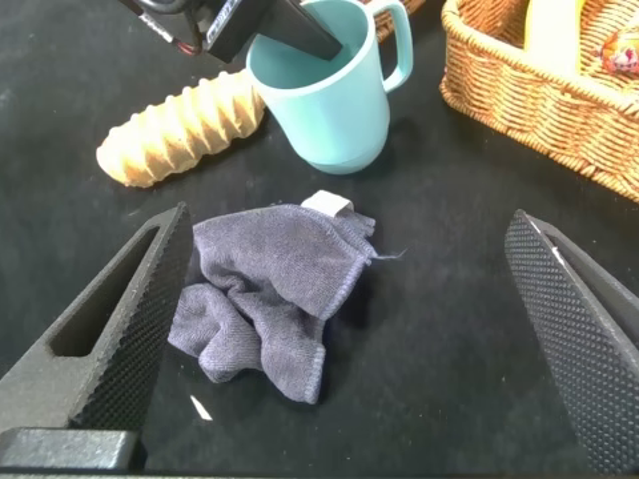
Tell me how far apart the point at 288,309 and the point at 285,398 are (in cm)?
5.4

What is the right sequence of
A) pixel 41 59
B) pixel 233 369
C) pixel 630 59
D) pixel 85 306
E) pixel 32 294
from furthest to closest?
pixel 41 59 → pixel 32 294 → pixel 630 59 → pixel 233 369 → pixel 85 306

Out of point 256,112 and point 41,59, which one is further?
point 41,59

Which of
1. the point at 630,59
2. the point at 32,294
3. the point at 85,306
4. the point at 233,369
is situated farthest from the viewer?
the point at 32,294

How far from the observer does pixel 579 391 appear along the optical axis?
8.8 centimetres

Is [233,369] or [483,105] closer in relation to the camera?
[233,369]

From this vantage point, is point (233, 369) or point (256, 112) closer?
point (233, 369)

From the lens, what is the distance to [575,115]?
9.79 inches

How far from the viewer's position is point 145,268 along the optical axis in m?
0.098

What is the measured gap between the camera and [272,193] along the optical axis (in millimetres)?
330

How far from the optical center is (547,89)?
250mm

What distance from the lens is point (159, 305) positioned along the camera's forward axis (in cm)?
10.0

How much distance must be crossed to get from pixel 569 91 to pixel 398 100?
13.0 centimetres

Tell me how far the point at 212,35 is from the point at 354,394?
0.212 metres

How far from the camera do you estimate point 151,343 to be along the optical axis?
3.74 inches

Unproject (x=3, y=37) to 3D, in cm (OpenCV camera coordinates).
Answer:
(-40.1, -25.6, 54.1)

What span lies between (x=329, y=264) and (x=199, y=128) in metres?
0.172

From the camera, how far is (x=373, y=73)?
0.246 meters

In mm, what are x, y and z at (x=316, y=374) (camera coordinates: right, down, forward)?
(-2, 77, 246)

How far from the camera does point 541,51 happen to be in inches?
11.12

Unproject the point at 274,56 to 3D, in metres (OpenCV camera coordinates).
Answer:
(-0.028, -0.113, 0.268)

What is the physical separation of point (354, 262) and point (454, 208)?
8.4 centimetres

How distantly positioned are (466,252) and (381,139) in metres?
0.094
